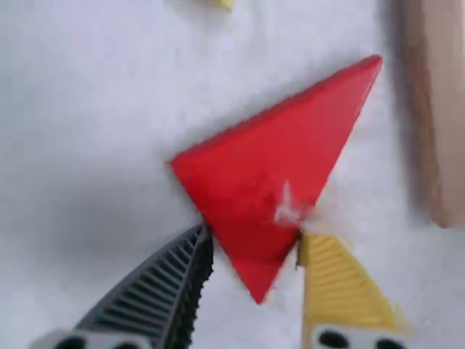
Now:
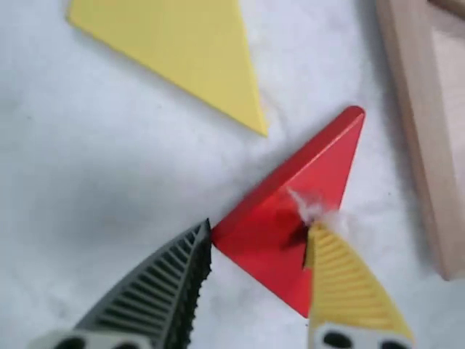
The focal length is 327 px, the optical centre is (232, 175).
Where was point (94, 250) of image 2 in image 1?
[40, 167]
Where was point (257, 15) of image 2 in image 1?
out of view
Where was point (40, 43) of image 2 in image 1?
out of view
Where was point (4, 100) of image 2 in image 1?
out of view
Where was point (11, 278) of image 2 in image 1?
out of view
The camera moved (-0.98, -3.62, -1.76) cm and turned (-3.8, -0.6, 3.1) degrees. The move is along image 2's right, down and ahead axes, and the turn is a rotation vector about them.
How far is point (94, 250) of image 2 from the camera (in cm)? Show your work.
Same point in image 1: (40, 167)
Lens distortion: small
Corrected for the turn = (40, 167) rotated by (3.8, 0.6, -3.1) degrees = (43, 156)
Disparity in y = 156 - 250 = -94 px
Pixels from centre = 156 - 175 = -19 px
Depth = (focal length * move down - pixels from centre * move ahead) / disparity = (327 * (-3.62) - (-19) * (-1.76)) / (-94) = (-1183.74 - 33.44) / (-94) = -1217.18 / (-94) = 12.9 cm
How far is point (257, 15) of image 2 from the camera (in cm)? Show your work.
Same point in image 1: out of view, so can't triangulate
Estimated depth: about 9.2 cm
